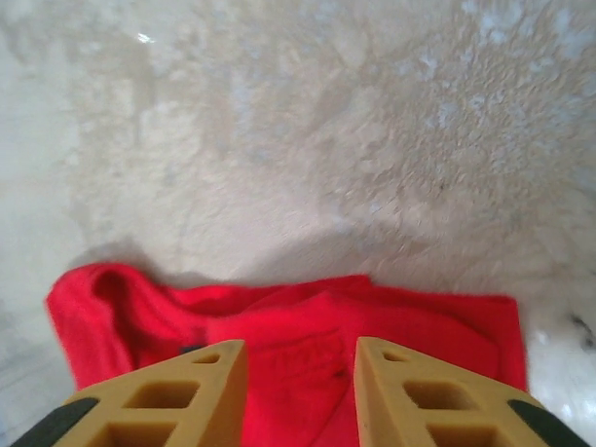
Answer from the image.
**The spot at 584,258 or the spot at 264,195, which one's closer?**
The spot at 584,258.

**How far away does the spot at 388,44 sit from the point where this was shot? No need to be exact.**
4 inches.

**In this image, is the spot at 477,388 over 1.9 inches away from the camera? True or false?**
True.

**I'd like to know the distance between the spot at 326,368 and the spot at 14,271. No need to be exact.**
14 inches.

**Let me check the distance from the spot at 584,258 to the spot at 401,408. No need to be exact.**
2 inches.

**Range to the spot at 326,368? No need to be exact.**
5 inches.

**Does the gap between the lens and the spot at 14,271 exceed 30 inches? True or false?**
False.

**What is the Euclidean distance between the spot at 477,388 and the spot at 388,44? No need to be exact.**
3 inches.

